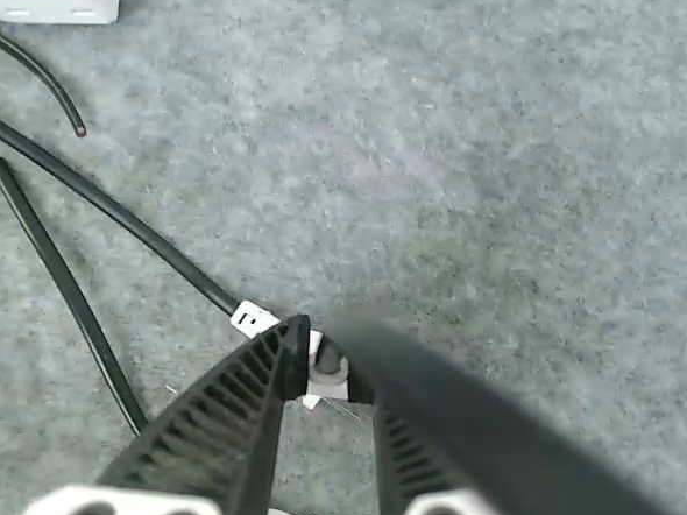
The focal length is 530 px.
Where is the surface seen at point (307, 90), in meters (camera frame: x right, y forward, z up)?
(-0.013, 0.193, 0.062)

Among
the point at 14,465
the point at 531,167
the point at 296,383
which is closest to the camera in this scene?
the point at 296,383

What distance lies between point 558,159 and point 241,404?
15.8 centimetres

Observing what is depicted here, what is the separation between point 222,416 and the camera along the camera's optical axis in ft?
0.313

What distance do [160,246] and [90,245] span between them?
2.2 cm

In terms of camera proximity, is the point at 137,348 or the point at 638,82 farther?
the point at 638,82

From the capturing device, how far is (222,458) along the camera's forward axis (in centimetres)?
8.6

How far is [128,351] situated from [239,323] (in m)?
0.036

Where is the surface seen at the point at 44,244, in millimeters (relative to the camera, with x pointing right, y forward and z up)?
(-96, 172, 4)

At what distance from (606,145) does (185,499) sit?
0.195 meters

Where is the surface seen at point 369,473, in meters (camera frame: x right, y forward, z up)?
(0.009, 0.176, -0.071)

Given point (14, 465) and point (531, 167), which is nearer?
point (14, 465)

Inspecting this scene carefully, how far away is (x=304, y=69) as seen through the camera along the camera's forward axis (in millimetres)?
194

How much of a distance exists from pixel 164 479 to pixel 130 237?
115 mm

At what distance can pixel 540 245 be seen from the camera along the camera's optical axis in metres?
0.195

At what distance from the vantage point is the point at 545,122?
20.3 centimetres

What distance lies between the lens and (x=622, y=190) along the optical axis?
0.202m

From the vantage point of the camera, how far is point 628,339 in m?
0.192

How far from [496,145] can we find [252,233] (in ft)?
0.320

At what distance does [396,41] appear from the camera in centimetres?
20.1

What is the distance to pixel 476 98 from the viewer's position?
0.202m

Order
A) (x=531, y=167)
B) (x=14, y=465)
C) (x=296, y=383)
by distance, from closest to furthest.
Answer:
1. (x=296, y=383)
2. (x=14, y=465)
3. (x=531, y=167)
